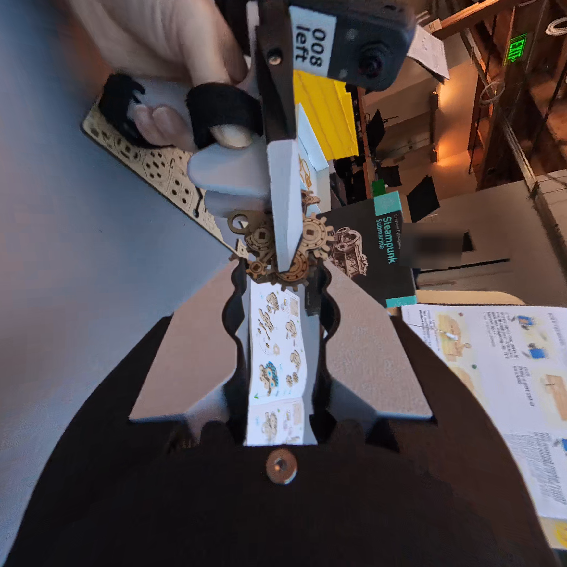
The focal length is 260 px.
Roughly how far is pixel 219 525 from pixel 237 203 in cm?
15.8

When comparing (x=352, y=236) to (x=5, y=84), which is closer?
(x=5, y=84)

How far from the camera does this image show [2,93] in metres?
0.133

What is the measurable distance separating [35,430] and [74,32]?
0.782 feet

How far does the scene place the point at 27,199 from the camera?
135mm

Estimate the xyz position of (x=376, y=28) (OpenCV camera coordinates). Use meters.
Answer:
(0.056, -0.155, 0.158)

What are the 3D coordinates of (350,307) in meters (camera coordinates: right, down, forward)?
(0.025, 0.009, 0.098)

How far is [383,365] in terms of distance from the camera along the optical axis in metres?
0.075

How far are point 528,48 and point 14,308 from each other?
21.235ft

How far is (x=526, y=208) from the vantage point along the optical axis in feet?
13.913

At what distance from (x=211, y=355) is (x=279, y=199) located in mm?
85

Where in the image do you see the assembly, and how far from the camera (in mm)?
(314,238), 148 mm

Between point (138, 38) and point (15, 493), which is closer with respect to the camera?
point (15, 493)

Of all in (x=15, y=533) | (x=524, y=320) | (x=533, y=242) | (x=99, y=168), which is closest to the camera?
(x=15, y=533)

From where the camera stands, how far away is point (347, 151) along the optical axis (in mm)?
587

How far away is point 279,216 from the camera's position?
0.132m

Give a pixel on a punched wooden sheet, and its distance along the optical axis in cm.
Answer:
(162, 171), 21.4 cm

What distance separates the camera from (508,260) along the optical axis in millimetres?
4098

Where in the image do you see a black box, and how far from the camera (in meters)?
(371, 252), 0.419 meters

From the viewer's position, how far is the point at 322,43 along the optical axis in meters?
0.173
